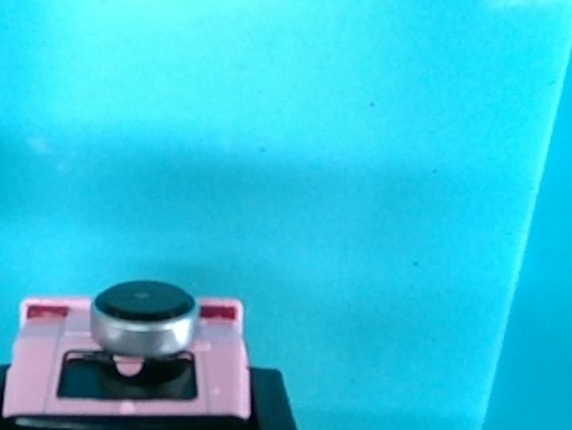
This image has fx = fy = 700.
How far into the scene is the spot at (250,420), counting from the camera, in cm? Approximately 14.2 centimetres.
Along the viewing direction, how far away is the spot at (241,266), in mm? Approximately 274 millimetres.
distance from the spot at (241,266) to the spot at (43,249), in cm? Approximately 7.6 centimetres.
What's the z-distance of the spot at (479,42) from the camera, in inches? Approximately 10.7 inches.
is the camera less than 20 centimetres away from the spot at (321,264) No.
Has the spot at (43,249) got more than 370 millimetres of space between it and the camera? No.
